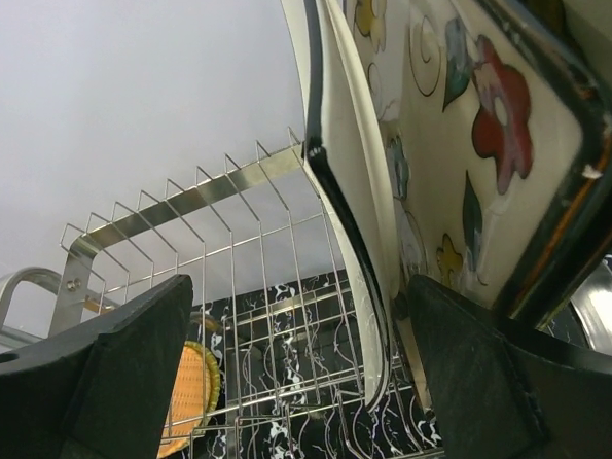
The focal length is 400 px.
Query: Where in the image do you see a flower-patterned plate, and how far from the camera (in centimetres)? If it isn't there, say 'absent'.
Result: x=474, y=156, 12.4 cm
